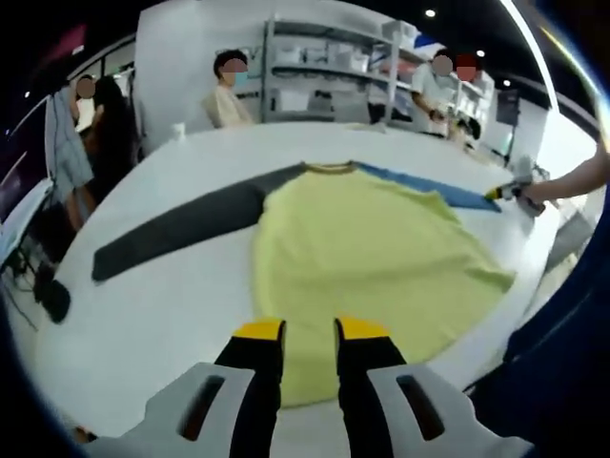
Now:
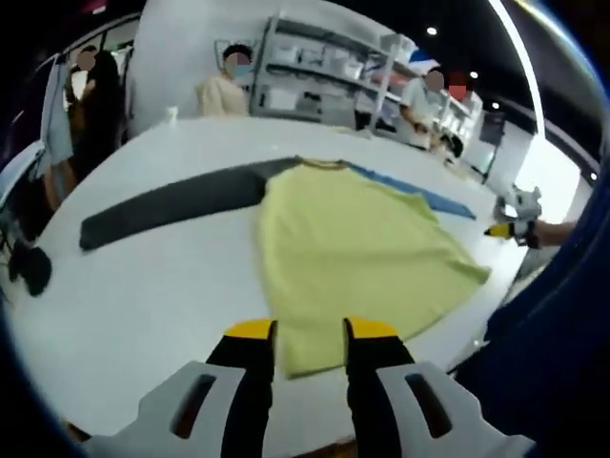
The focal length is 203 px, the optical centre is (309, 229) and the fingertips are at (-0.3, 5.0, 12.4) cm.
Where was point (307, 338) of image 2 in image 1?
[302, 372]
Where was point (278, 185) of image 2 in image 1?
[278, 200]
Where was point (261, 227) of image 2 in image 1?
[257, 250]
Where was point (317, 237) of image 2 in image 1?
[321, 254]
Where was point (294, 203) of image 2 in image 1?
[295, 219]
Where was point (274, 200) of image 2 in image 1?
[273, 219]
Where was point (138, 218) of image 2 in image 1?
[146, 245]
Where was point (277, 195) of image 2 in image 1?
[276, 212]
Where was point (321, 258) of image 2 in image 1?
[325, 280]
